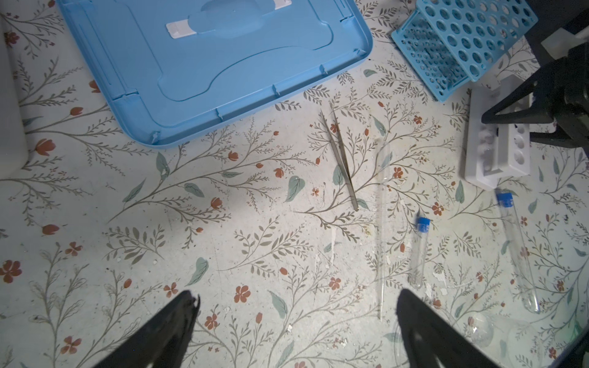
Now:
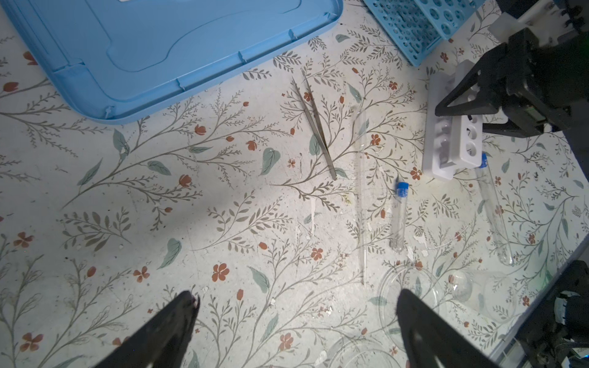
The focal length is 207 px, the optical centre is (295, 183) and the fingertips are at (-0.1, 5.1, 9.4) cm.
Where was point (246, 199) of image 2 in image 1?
[271, 224]
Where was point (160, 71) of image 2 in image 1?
[202, 101]
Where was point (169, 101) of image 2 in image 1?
[208, 129]
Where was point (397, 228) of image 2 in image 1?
[416, 264]
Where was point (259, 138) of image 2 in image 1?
[286, 166]
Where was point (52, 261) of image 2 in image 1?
[95, 270]
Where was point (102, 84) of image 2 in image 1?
[152, 111]
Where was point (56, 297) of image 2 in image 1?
[96, 304]
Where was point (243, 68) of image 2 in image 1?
[276, 100]
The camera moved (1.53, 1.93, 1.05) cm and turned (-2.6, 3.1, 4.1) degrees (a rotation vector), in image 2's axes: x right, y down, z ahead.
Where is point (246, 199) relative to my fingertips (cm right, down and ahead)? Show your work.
Same point in image 1: (271, 224)
Lens distortion: small, but non-square pixels can throw off triangulation
Depth ≈ 22.5 cm
Right of the camera ≈ -5.2 cm
Down from the camera ≈ 1.6 cm
From the fingertips = (right, down, depth) - fingertips = (-5.2, 1.6, 22.5) - (-0.1, 5.1, 9.4) = (-5.1, -3.5, 13.1) cm
If I closed now, would that point be between the fingertips? no
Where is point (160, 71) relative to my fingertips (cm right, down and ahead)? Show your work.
Same point in image 1: (202, 101)
Lens distortion: small
Without the rotation = (202, 101) rotated by (2.6, -3.1, -4.1) degrees = (180, 95)
Parallax in y = 95 - 71 = 24 px
Pixels from centre = 95 - 183 = -88 px
Depth = (focal length × move down - pixels from centre × move ahead) / parallax = (207 × 1.93 - (-88) × 1.05) / 24 = (399.51 - (-92.4)) / 24 = 491.91 / 24 = 20.5 cm
Right of the camera ≈ -13.4 cm
Down from the camera ≈ -10.4 cm
From the fingertips = (right, down, depth) - fingertips = (-13.4, -10.4, 20.5) - (-0.1, 5.1, 9.4) = (-13.3, -15.5, 11.1) cm
If I closed now, would that point be between the fingertips? no
